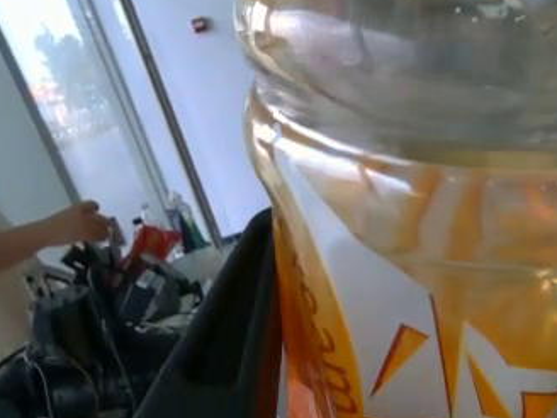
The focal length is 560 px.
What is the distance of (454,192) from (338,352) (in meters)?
0.031

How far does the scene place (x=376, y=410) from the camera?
85mm

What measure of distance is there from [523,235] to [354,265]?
0.077 feet

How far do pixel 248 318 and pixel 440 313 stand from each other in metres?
0.032

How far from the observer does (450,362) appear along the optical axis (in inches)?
3.09

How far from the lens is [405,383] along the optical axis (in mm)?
82

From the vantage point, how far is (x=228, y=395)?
0.078 meters

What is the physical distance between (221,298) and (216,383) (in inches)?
0.70

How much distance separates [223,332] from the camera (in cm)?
9.0

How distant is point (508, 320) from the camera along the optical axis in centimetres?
7.5

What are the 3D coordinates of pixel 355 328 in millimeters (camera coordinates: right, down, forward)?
(12, 18, 81)

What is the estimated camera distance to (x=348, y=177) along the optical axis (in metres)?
0.076

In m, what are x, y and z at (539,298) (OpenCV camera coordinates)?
(0.036, 0.012, 0.073)

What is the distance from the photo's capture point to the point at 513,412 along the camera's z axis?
0.260 ft

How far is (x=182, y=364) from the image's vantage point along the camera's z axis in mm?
83

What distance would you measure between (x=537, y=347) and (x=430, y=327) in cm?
1.6

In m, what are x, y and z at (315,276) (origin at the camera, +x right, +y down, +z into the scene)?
(0.006, 0.010, 0.083)
